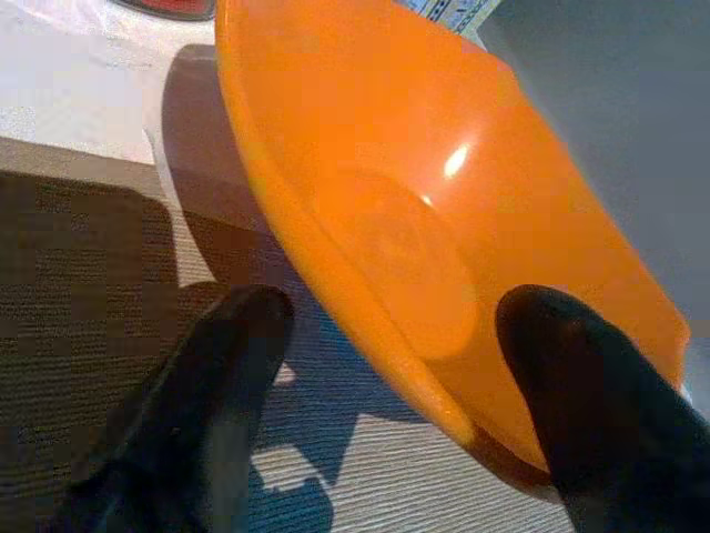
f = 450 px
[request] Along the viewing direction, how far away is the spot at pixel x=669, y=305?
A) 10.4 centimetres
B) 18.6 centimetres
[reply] B
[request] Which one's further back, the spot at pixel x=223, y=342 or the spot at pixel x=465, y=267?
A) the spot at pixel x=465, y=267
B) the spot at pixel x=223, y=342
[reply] A
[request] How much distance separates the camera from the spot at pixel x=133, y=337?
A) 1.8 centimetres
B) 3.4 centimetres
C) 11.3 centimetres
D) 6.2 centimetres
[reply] C
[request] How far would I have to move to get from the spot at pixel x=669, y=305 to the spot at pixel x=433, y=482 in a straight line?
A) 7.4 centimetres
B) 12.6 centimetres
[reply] B
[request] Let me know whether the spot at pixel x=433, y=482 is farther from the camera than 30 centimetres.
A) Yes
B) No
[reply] B
